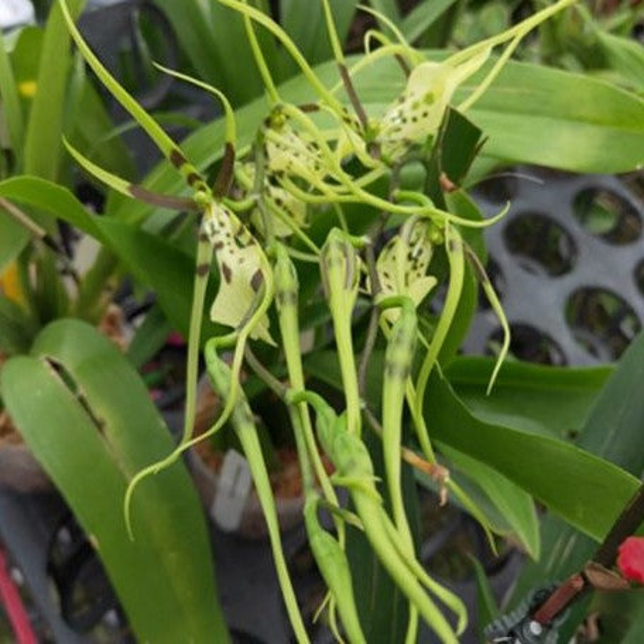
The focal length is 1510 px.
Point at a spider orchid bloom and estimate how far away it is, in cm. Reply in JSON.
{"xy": [236, 271], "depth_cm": 52.5}
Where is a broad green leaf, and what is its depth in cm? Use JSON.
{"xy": [483, 476], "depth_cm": 61.8}
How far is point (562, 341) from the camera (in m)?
0.856
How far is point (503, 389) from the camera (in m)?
0.676
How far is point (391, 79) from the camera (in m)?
0.680
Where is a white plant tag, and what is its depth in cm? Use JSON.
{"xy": [232, 492], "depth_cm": 69.9}
